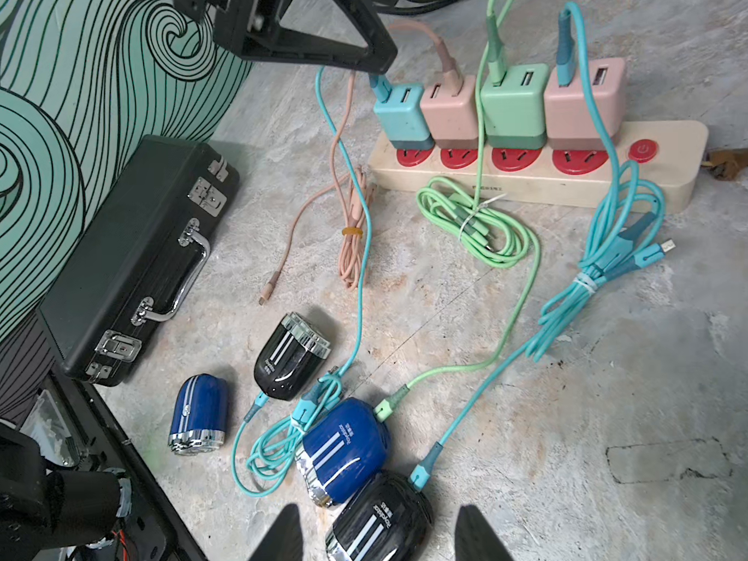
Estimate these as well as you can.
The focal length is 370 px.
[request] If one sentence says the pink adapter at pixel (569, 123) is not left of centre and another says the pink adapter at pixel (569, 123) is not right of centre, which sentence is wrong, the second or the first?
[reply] The second.
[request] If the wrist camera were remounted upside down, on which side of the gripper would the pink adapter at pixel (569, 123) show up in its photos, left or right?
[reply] Left.
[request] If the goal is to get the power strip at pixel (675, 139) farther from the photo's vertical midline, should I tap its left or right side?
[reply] Left.
